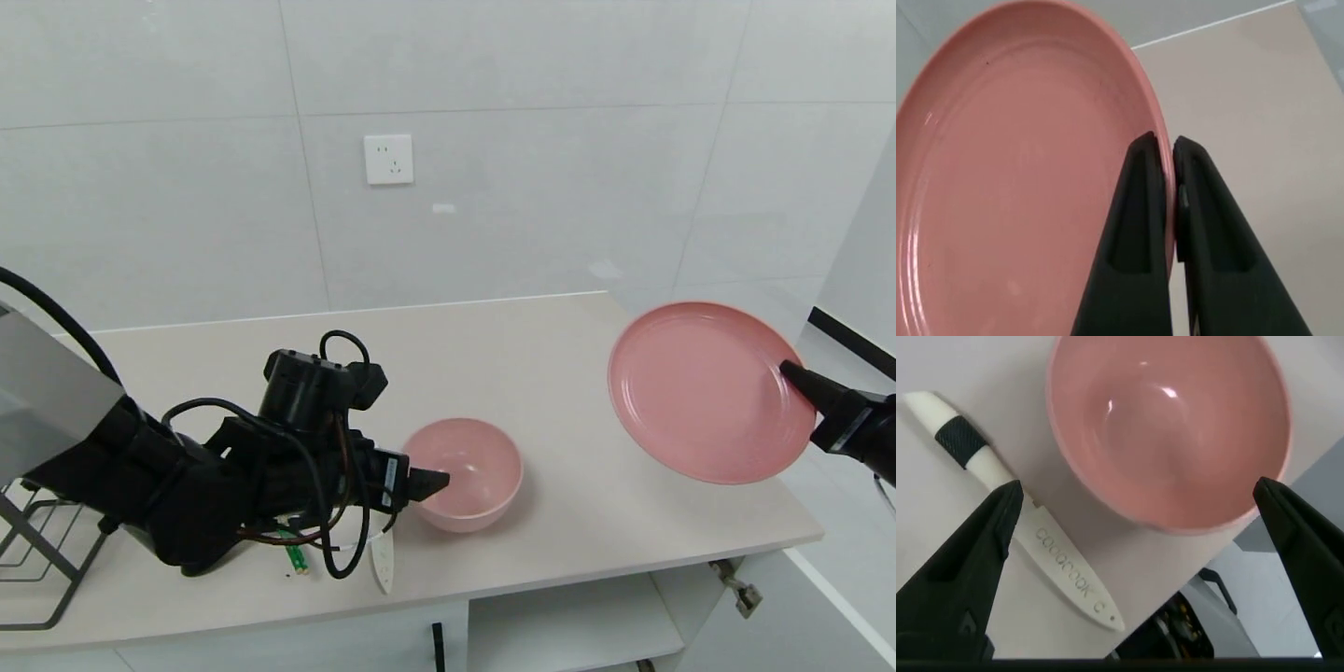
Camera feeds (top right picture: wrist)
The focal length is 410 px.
### Can you tell how far the plate near x=1001, y=185 is from the camera?
0.171 m

### Range to the point at x=1063, y=118?
0.155 m

### Does the point at x=1176, y=85 sit beyond the 0.3 m mark from the camera? Yes or no?
yes

